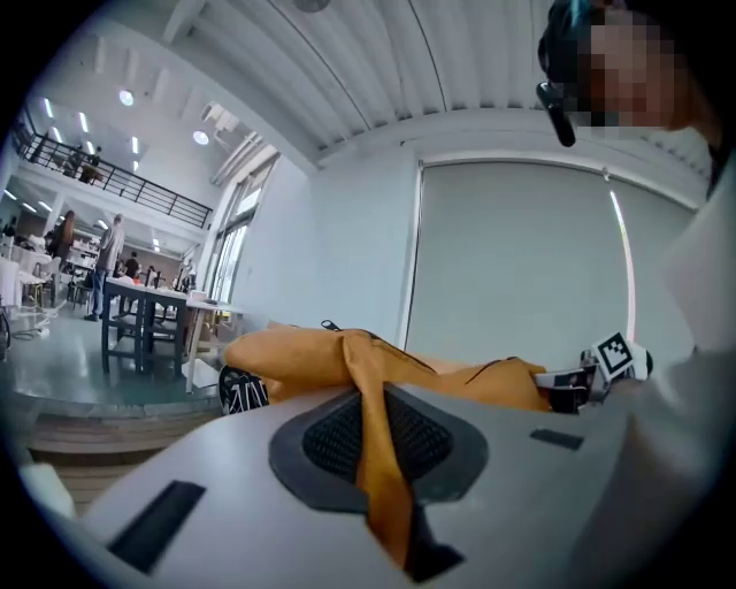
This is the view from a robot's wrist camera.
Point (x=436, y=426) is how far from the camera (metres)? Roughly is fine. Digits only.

0.07

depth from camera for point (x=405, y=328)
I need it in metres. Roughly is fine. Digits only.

1.12

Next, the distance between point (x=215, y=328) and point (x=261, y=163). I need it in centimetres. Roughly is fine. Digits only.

446

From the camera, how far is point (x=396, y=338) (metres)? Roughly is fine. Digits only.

1.01

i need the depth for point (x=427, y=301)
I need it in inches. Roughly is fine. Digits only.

44

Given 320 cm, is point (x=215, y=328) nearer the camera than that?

Yes

